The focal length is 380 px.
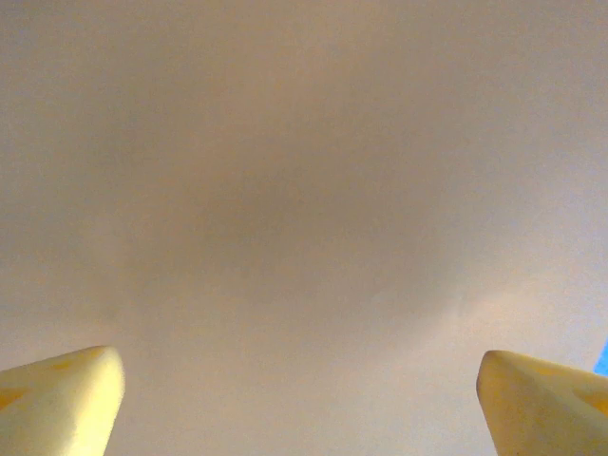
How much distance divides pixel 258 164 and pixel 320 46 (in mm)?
29

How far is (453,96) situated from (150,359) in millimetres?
110

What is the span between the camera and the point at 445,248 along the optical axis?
10.1 cm

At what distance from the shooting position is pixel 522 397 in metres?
0.08

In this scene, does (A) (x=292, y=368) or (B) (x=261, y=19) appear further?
(A) (x=292, y=368)

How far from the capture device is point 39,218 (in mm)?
93

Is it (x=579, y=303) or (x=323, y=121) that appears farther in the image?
(x=579, y=303)

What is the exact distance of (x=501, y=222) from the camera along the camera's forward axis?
0.322 feet

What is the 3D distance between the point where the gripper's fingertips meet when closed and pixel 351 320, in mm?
23

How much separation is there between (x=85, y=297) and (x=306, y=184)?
6.9cm

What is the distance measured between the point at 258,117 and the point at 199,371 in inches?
3.13

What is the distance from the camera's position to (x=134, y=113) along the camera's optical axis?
84 mm

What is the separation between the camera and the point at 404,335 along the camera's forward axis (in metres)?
0.11

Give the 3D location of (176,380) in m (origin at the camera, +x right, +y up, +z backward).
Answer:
(-0.038, -0.047, -0.117)

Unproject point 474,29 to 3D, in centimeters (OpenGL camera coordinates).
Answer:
(3.8, 4.3, -7.9)

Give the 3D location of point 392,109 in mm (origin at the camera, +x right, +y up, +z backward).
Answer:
(22, 28, -85)

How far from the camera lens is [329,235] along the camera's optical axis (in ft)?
0.32

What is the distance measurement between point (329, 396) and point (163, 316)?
0.06 m

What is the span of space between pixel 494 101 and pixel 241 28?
0.193ft

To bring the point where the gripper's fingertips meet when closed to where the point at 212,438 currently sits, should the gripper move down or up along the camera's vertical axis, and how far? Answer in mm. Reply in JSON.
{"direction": "down", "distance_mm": 38}

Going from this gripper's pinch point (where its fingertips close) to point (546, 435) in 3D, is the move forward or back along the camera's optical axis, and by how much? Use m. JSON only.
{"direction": "back", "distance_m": 0.023}

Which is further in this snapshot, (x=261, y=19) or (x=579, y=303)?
(x=579, y=303)

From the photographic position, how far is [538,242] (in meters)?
0.10

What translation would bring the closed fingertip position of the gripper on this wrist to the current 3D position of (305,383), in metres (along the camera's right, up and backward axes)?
(0.002, -0.015, -0.026)

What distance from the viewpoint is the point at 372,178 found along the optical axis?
92 millimetres
